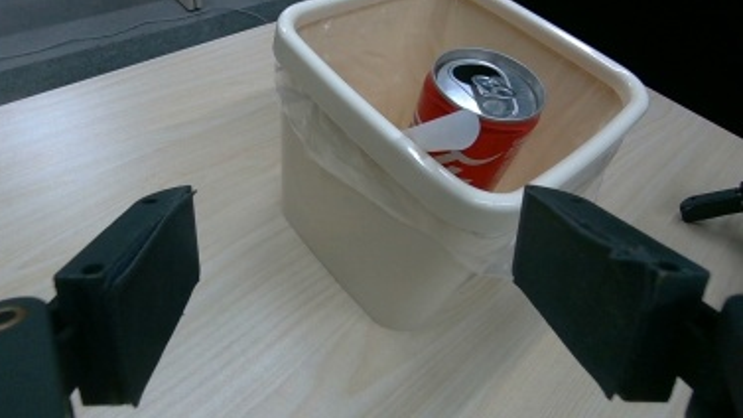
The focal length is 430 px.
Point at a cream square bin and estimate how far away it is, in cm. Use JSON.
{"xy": [405, 231], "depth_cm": 20.7}
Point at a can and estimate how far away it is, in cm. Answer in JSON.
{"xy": [477, 81], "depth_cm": 20.3}
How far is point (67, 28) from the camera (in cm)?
147.6
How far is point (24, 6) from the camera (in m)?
1.519
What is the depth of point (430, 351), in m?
0.272
